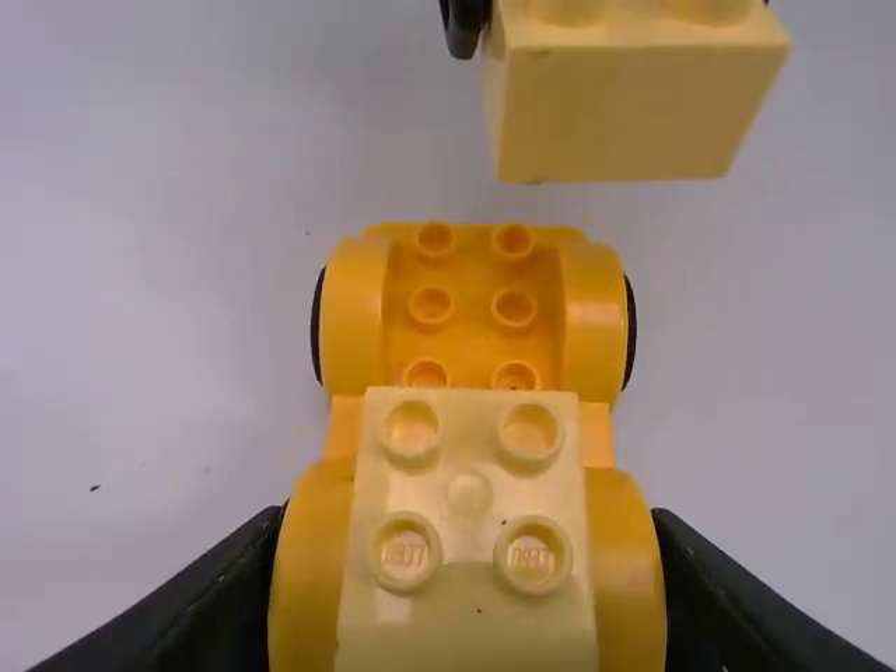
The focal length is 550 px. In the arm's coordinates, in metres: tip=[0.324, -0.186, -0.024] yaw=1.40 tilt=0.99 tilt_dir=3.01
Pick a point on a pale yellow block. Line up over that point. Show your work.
Pale yellow block: at (469, 482)
Where the gripper would land: (462, 539)
Offset right in the image ≈ 0.003 m
Offset up in the image ≈ 0.002 m
Image right, in the arm's axes = (cos(yaw), sin(yaw)) = (cos(1.40), sin(1.40)) = (0.170, 0.985)
Image up, in the arm's axes = (-sin(yaw), cos(yaw)) = (-0.985, 0.170)
Move = offset right · image right + offset up · image up = 0.003 · (0.170, 0.985) + 0.002 · (-0.985, 0.170) = (-0.001, 0.003) m
Target = tip + move = (0.324, -0.186) + (-0.001, 0.003) = (0.323, -0.183) m
Distance to move = √((-0.001)² + 0.003²) = 0.003 m
Lined up before moving (within 0.02 m)? 0.003 < 0.02, so yes
